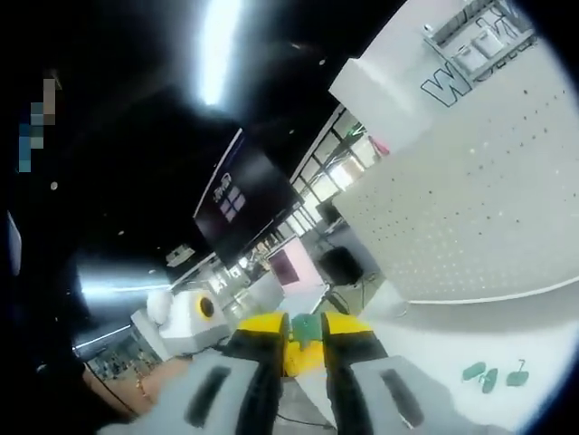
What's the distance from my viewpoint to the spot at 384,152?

Roughly 8.1 ft.

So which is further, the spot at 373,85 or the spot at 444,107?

The farther one is the spot at 373,85.

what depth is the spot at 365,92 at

7.3 ft, roughly.

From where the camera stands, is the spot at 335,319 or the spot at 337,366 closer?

Going with the spot at 337,366.

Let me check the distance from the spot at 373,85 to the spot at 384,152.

Roughly 3.4 ft.

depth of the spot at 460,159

It's 0.6 ft away.

